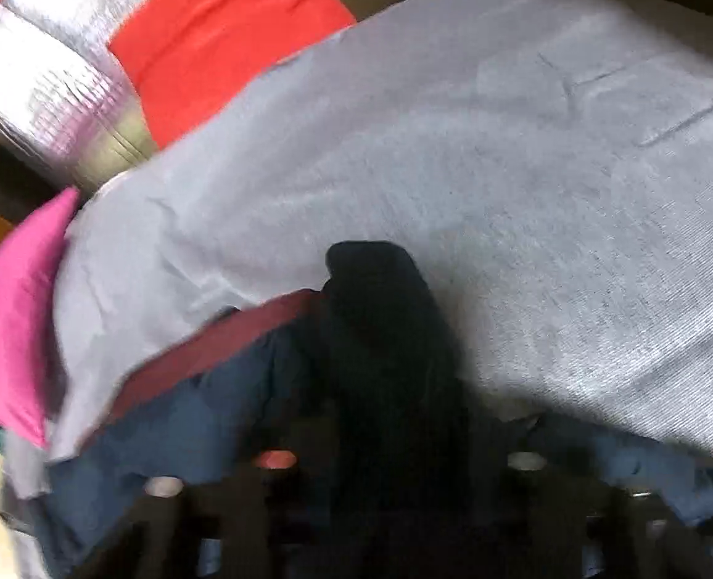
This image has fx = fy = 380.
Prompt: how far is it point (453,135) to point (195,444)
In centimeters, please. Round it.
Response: 22 centimeters.

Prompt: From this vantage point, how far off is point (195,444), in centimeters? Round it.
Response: 12 centimeters.

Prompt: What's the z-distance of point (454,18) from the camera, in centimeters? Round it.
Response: 30 centimeters.

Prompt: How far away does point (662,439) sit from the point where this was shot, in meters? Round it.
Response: 0.11 meters.

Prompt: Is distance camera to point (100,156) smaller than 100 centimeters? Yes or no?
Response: Yes.

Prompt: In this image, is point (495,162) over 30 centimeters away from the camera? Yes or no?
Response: No.

